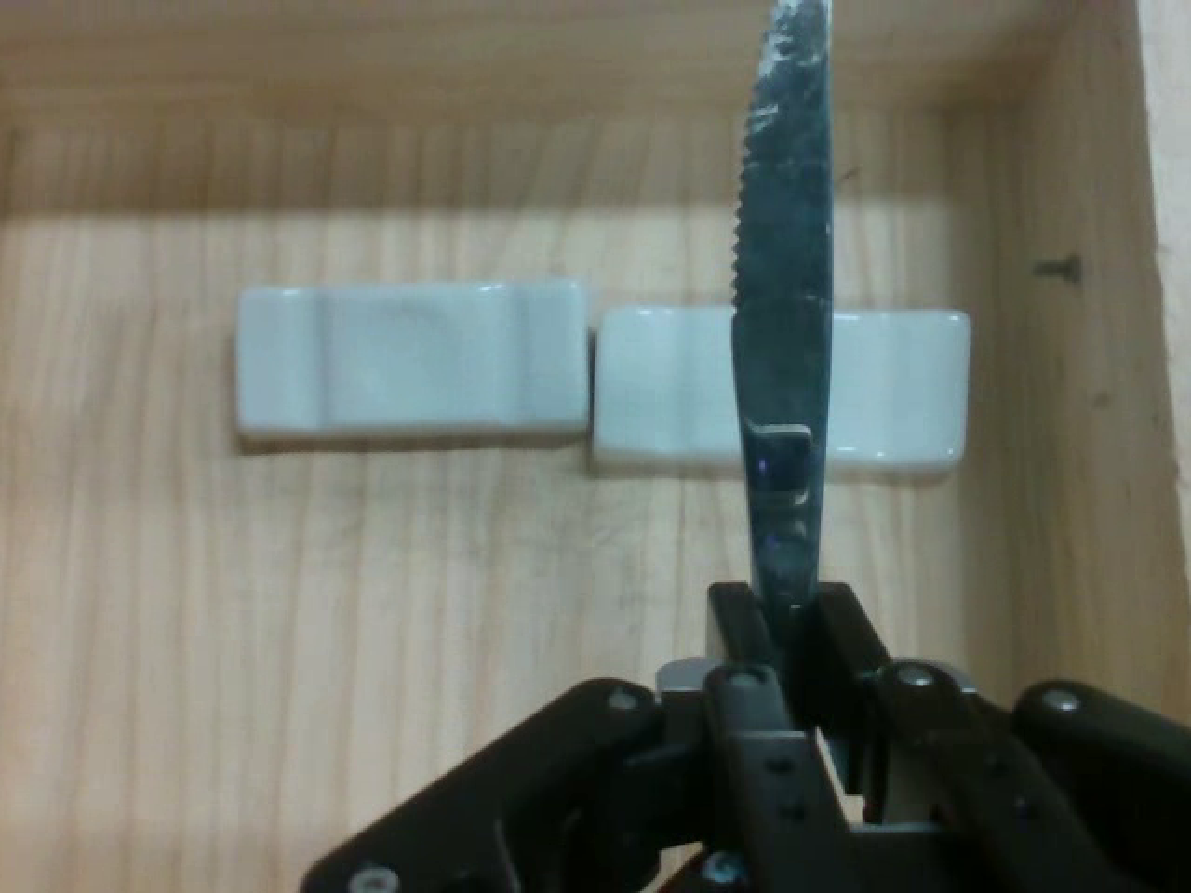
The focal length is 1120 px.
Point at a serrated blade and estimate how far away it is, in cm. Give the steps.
Location: (784, 231)
Edges: (736, 314), (831, 317)
Size in pixels = √((831 - 736)² + (317 - 314)²) = 95 px
Physical size ≈ 1.4 cm
Depth = focal length × physical size / size in pixels = 1120 × 1.4 / 95 = 16.5 cm
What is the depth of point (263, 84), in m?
0.355
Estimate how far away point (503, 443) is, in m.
0.348
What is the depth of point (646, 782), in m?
0.130
